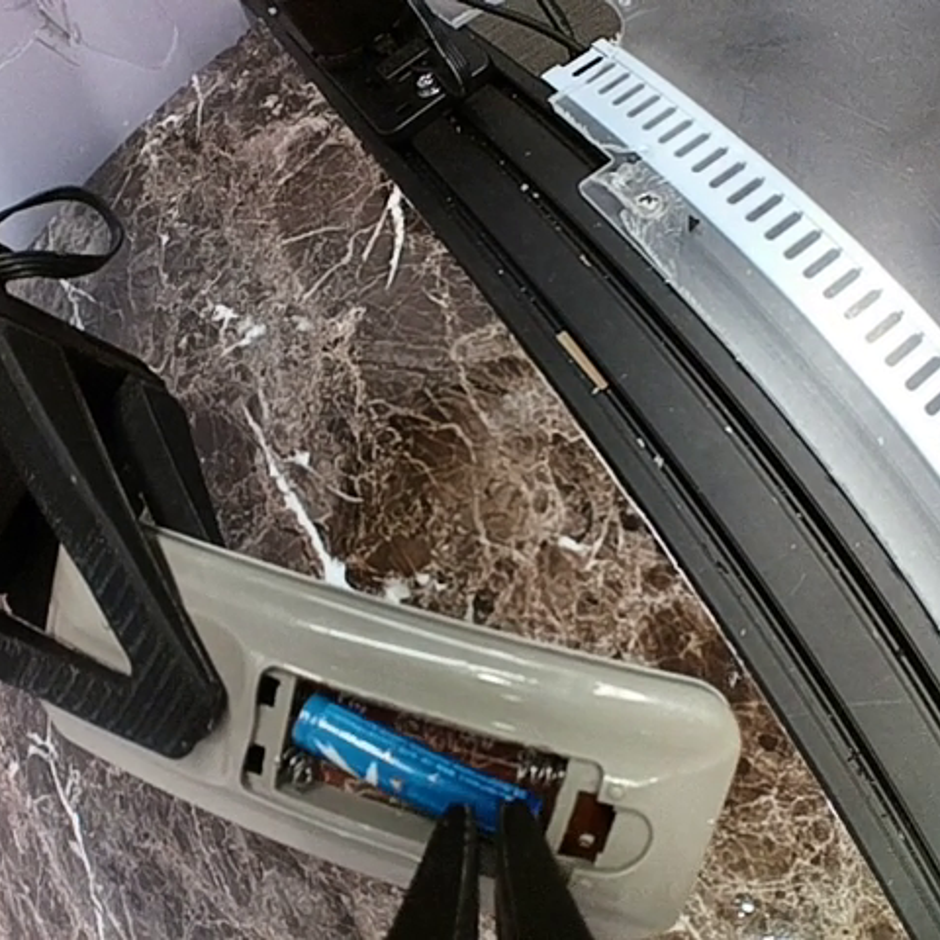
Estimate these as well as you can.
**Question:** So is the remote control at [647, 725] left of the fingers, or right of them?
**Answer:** Right.

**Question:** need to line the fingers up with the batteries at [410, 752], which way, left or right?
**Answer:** Left.

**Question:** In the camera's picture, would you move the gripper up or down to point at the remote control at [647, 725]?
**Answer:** Up.

